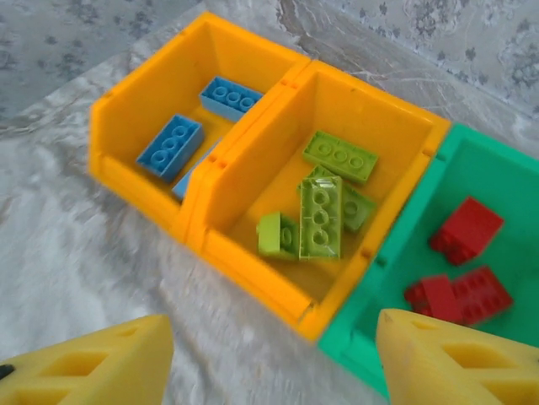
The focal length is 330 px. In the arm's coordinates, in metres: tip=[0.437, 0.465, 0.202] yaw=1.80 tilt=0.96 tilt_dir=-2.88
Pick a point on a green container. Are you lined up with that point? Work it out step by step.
Green container: at (476, 166)
Spot straight below the gripper: (284, 364)
Gap right in the picture ≈ 0.146 m
Gap up in the picture ≈ 0.123 m
Picture right, in the arm's axes = (cos(yaw), sin(yaw)) = (cos(1.80), sin(1.80)) = (-0.227, 0.974)
Picture up, in the arm's axes = (-sin(yaw), cos(yaw)) = (-0.974, -0.227)
Move = gap right * picture right + gap up * picture up = 0.146 * (-0.227, 0.974) + 0.123 * (-0.974, -0.227) = (-0.153, 0.114) m
Target = tip + move = (0.437, 0.465) + (-0.153, 0.114) = (0.284, 0.579) m
Length of the move = sqrt((-0.153)^2 + 0.114^2) = 0.191 m
Lined up (within 0.02 m)? 0.191 >= 0.02, so no
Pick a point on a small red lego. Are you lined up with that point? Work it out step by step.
Small red lego: at (472, 227)
Spot straight below the gripper: (284, 364)
Gap right in the picture ≈ 0.146 m
Gap up in the picture ≈ 0.087 m
Picture right, in the arm's axes = (cos(yaw), sin(yaw)) = (cos(1.80), sin(1.80)) = (-0.227, 0.974)
Picture up, in the arm's axes = (-sin(yaw), cos(yaw)) = (-0.974, -0.227)
Move = gap right * picture right + gap up * picture up = 0.146 * (-0.227, 0.974) + 0.087 * (-0.974, -0.227) = (-0.118, 0.122) m
Target = tip + move = (0.437, 0.465) + (-0.118, 0.122) = (0.319, 0.587) m
Length of the move = sqrt((-0.118)^2 + 0.122^2) = 0.170 m
Lined up (within 0.02 m)? 0.170 >= 0.02, so no
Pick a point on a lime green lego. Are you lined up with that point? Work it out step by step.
Lime green lego: at (349, 160)
Spot straight below the gripper: (284, 364)
Gap right in the picture ≈ 0.065 m
Gap up in the picture ≈ 0.163 m
Picture right, in the arm's axes = (cos(yaw), sin(yaw)) = (cos(1.80), sin(1.80)) = (-0.227, 0.974)
Picture up, in the arm's axes = (-sin(yaw), cos(yaw)) = (-0.974, -0.227)
Move = gap right * picture right + gap up * picture up = 0.065 * (-0.227, 0.974) + 0.163 * (-0.974, -0.227) = (-0.174, 0.026) m
Target = tip + move = (0.437, 0.465) + (-0.174, 0.026) = (0.263, 0.491) m
Length of the move = sqrt((-0.174)^2 + 0.026^2) = 0.176 m
Lined up (within 0.02 m)? 0.176 >= 0.02, so no
